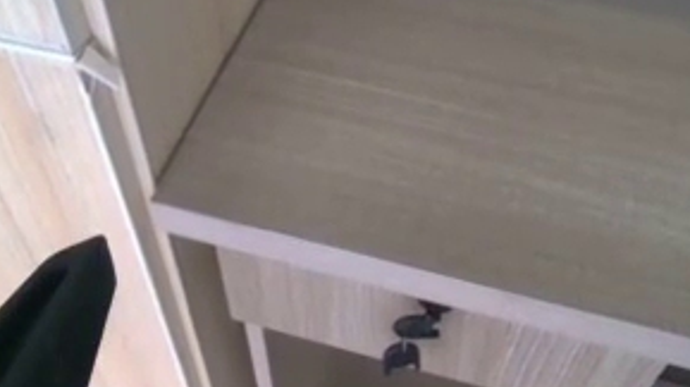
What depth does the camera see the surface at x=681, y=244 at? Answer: about 44.7 cm
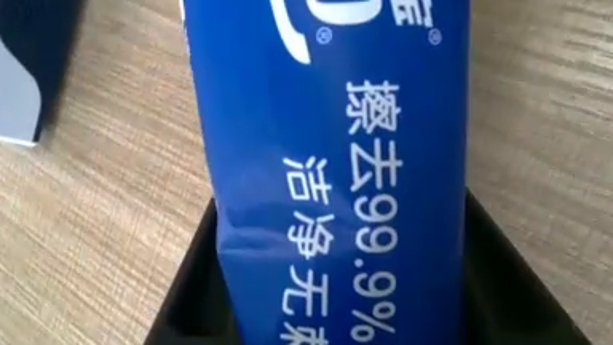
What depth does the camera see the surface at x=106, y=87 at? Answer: about 21.1 cm
